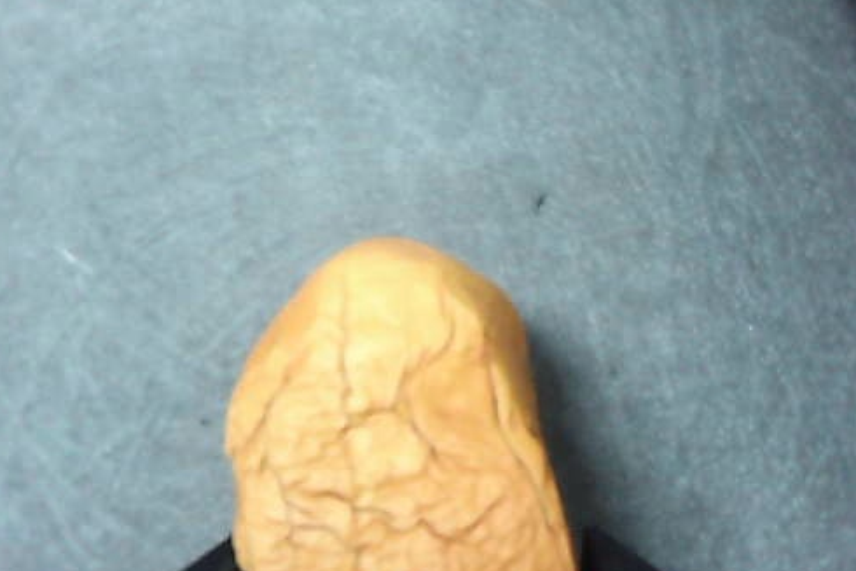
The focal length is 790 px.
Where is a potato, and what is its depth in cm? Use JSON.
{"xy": [400, 531], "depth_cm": 9.9}
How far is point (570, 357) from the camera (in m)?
0.16
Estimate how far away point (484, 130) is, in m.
0.17
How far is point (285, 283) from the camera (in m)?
0.17
